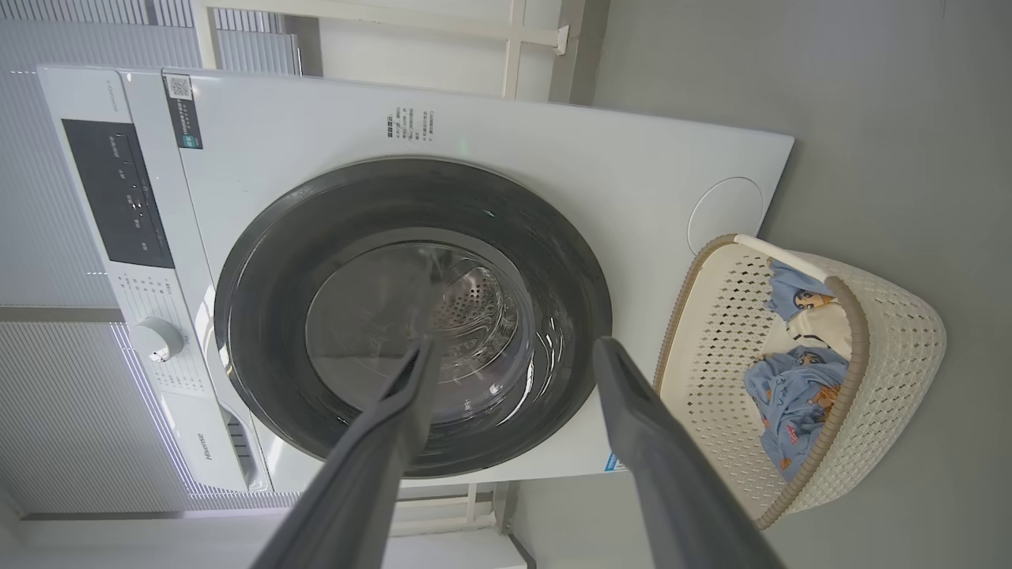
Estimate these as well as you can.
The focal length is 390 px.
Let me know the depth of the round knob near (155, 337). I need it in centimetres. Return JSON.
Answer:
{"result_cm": 43.2}
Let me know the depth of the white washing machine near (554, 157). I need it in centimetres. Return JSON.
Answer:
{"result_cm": 41.7}
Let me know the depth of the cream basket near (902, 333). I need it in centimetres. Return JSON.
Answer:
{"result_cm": 29.5}
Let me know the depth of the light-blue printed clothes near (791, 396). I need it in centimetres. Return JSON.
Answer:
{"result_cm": 39.0}
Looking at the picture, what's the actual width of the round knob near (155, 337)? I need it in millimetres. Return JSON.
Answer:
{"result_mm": 51}
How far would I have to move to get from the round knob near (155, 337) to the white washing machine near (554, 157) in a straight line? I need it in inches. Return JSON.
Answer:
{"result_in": 19.2}
